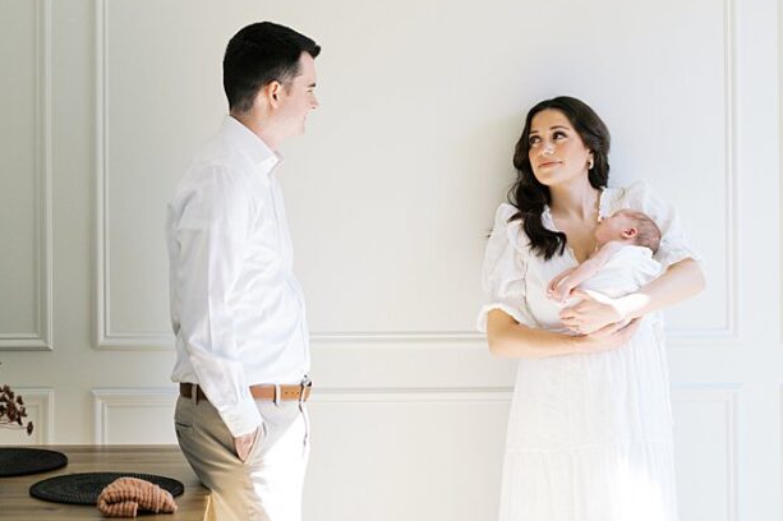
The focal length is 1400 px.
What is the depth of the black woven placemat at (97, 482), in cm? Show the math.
Opposite edges: (30, 493), (183, 484)
Actual span ≈ 31.9 cm
Span in the image = sqrt((183 - 30)^2 + (493 - 484)^2) = 153 px
Depth = focal length * actual span / span in the image = 1400 * 31.9 / 153 = 291.9 cm
